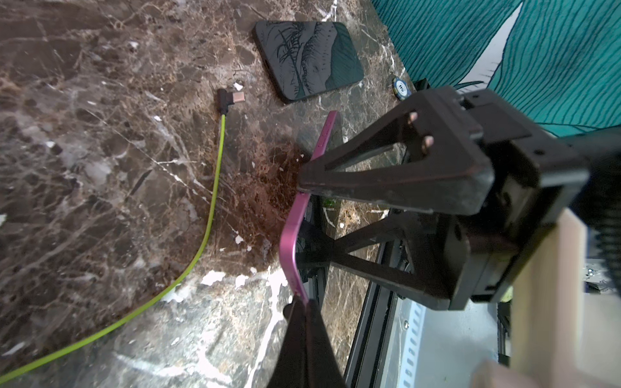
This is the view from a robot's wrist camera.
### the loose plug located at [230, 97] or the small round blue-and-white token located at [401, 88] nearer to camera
the loose plug

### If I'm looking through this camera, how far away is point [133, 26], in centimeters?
13.8cm

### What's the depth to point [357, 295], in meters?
0.235m

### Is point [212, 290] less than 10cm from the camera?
no

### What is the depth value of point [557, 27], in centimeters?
33.8cm

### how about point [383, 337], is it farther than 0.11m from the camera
yes

